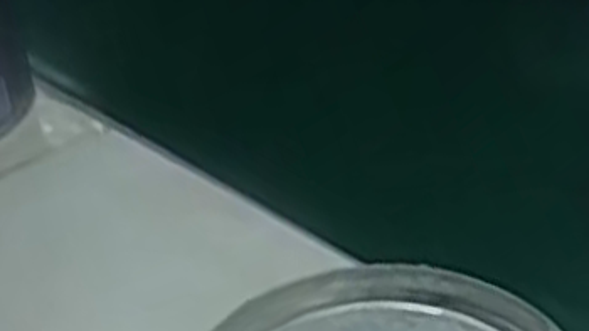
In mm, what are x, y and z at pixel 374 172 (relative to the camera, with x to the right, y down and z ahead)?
(79, 7, 1132)

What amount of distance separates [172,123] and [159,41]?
0.13m

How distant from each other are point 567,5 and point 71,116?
0.33 meters

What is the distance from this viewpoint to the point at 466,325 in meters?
0.42

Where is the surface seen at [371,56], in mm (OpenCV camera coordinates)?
(71, -101, 1061)

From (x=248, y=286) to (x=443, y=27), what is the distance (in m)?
0.68

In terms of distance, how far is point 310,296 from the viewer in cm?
42.4

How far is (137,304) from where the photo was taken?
1.369ft

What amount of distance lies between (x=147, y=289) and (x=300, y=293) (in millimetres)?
56

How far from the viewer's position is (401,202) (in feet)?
3.71

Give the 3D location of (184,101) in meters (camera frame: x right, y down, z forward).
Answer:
(-0.091, -0.053, 0.951)

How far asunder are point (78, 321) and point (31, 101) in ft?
0.56

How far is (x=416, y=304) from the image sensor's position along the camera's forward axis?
1.381 feet

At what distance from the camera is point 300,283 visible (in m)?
0.43

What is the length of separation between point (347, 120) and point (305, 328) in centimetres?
65.3

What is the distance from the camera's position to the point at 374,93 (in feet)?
3.49

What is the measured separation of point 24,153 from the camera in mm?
536

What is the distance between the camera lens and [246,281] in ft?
1.40
